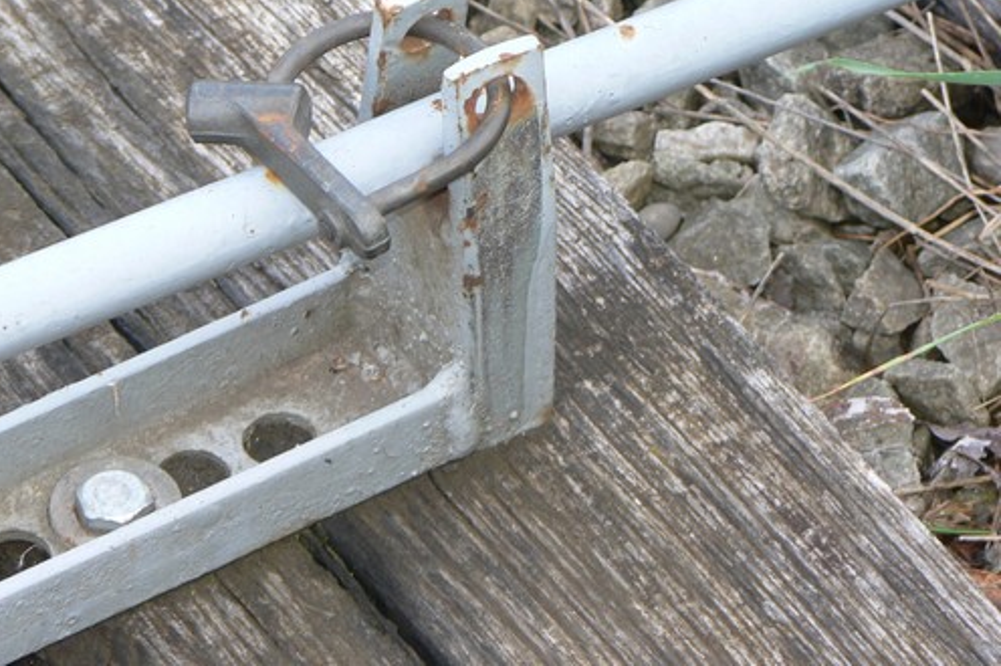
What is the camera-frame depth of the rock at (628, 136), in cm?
249.4
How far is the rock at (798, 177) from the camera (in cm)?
238.7
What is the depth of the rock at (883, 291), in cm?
225.5
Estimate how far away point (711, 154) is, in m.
2.376
